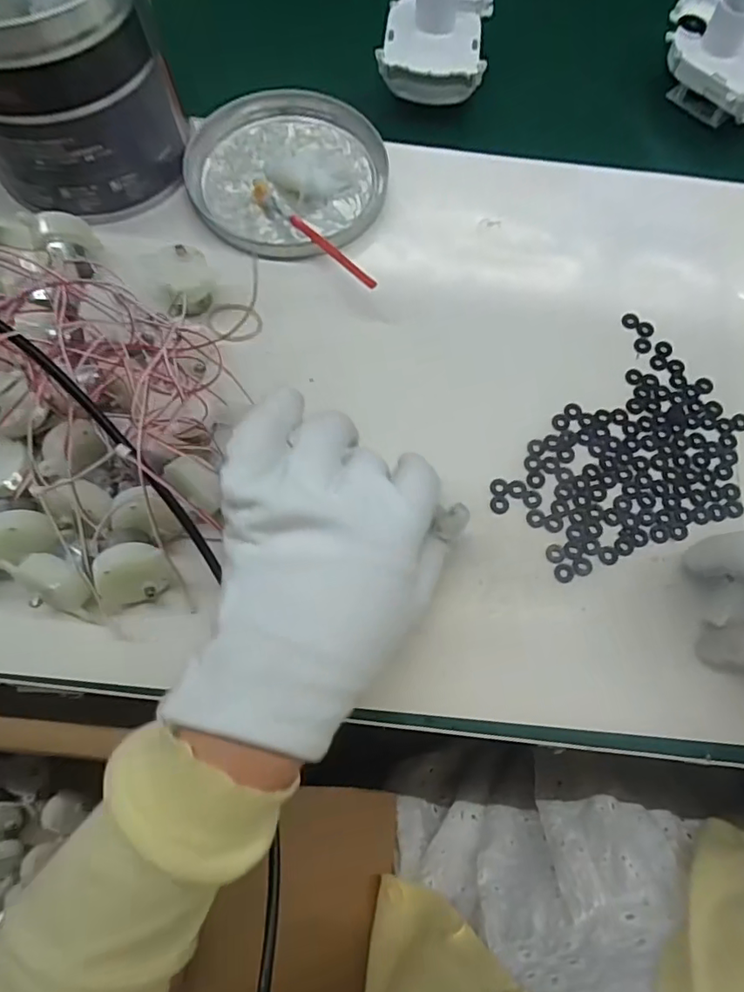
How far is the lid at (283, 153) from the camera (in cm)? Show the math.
Edge pixels: (183, 175), (388, 175)
True span ≈ 13.9 cm
Span in the image = 388 - 183 = 205 px
Focal length ≈ 540 px
Distance = focal length * true span / span in the image = 540 * 13.9 / 205 = 36.6 cm
